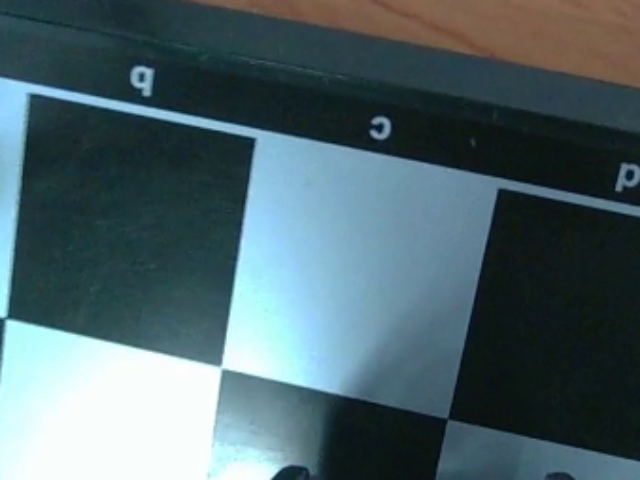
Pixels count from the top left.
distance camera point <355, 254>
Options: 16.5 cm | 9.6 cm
9.6 cm

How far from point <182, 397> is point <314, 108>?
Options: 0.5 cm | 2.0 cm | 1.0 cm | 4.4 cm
4.4 cm

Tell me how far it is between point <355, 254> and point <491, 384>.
2.5 cm

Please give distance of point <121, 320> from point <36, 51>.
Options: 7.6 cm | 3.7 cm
3.7 cm

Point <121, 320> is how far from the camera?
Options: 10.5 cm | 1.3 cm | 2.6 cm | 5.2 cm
10.5 cm

